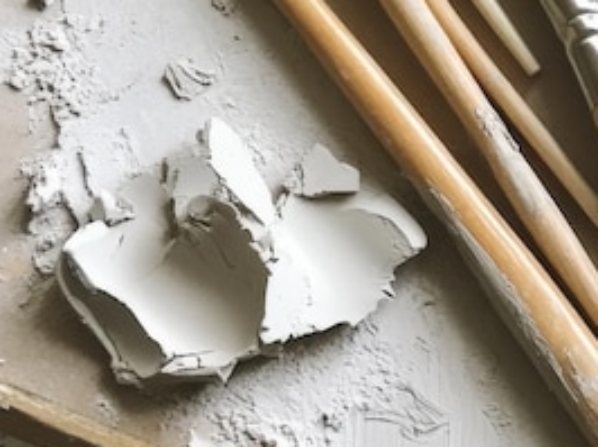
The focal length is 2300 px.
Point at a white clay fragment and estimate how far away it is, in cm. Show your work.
Location: (230, 259)
Endpoints: (64, 290), (414, 219)
Size in the image = sqrt((414 - 64)**2 + (290 - 219)**2) = 357 px
Actual size ~ 8.8 cm
Depth = focal length * actual size / size in the image = 2300 * 8.8 / 357 = 56.7 cm
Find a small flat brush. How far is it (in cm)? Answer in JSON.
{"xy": [396, 122], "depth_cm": 57.6}
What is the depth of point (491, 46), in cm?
60.0
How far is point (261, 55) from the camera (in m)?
0.595
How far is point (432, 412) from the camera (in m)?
0.562
